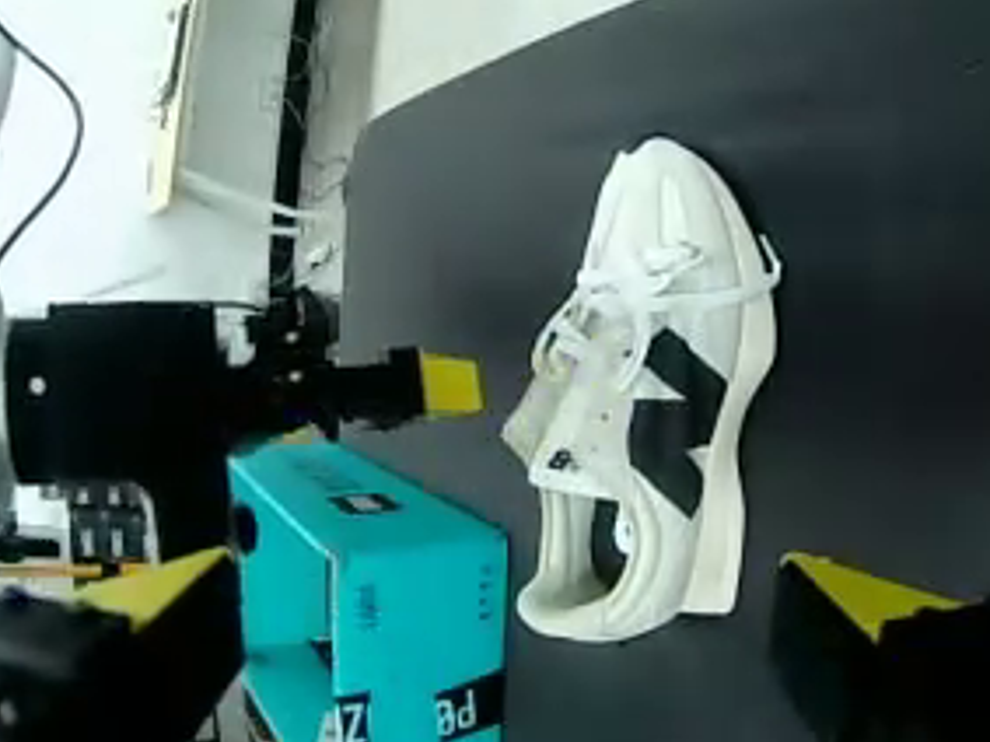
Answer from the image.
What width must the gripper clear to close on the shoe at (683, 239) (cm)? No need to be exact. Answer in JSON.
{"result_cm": 12}
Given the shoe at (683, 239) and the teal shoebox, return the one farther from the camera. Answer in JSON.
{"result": "teal shoebox"}
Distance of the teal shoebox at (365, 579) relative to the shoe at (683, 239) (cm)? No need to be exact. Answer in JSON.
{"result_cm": 34}
